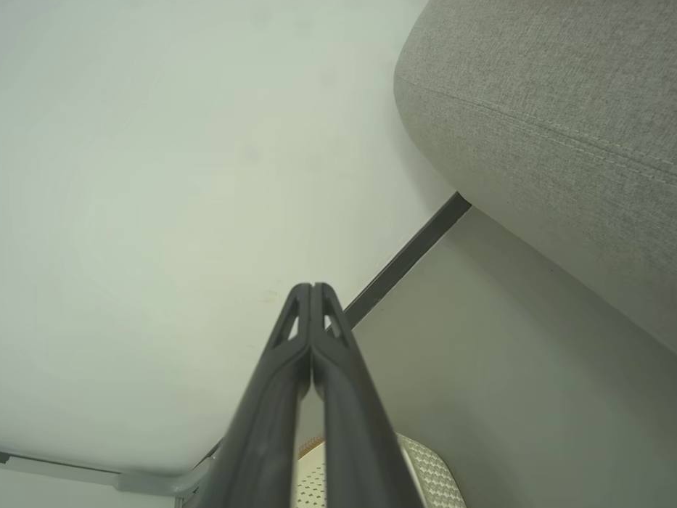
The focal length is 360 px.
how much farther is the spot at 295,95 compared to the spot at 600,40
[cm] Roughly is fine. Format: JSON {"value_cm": 30}
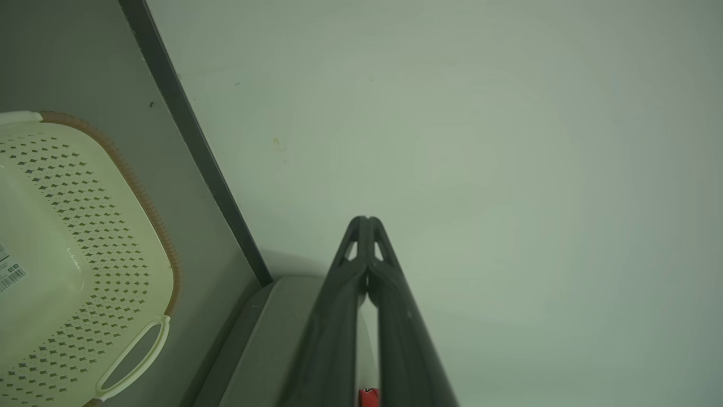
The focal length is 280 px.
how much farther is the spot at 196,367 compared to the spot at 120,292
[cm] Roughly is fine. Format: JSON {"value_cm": 22}
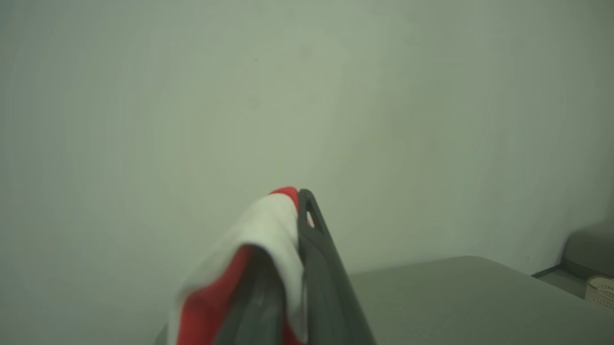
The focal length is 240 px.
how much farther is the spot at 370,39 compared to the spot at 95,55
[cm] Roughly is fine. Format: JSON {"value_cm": 17}
